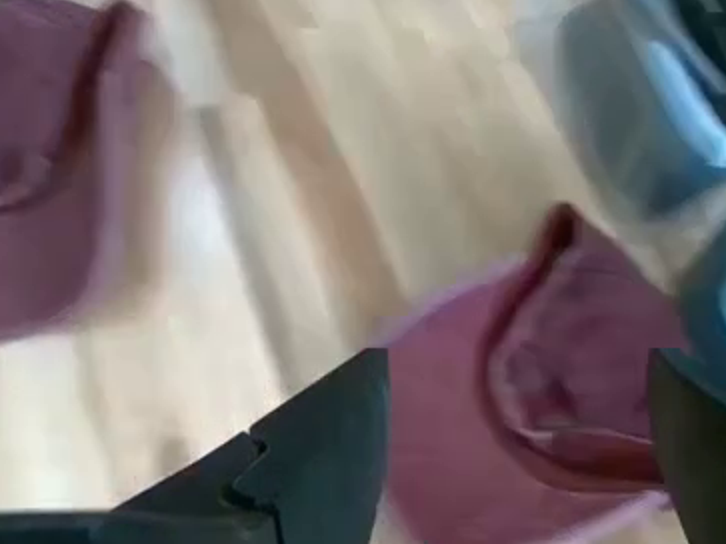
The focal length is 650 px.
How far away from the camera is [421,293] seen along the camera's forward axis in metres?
0.41

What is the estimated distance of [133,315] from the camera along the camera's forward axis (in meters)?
0.41

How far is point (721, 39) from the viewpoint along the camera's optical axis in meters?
0.37

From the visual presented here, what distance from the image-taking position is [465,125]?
0.46 metres

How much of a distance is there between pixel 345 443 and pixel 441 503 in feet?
0.98

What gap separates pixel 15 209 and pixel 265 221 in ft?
0.46

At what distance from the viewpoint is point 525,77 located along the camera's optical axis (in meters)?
0.48

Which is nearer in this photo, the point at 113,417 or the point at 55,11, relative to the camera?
the point at 113,417

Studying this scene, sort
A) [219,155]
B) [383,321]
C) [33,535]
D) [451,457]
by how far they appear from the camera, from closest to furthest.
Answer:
1. [33,535]
2. [451,457]
3. [383,321]
4. [219,155]

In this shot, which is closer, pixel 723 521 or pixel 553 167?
pixel 723 521

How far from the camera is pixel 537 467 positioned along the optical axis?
14.06 inches

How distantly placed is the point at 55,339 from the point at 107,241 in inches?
2.71

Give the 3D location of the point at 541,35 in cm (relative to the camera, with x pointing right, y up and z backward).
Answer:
(13.4, 17.9, -47.5)

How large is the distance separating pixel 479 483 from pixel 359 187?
204mm

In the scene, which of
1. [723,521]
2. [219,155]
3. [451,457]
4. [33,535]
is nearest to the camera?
[33,535]

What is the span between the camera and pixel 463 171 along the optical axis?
17.68 inches

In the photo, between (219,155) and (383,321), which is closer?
(383,321)

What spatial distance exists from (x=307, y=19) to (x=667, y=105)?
0.931ft

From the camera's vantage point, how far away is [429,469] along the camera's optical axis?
1.191ft

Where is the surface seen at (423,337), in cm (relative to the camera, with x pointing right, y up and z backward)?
(3.5, -3.6, -36.5)

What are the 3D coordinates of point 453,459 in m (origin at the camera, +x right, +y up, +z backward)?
(0.051, -0.105, -0.365)

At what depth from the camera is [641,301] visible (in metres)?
0.39

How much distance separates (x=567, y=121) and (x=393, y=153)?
13.2 cm
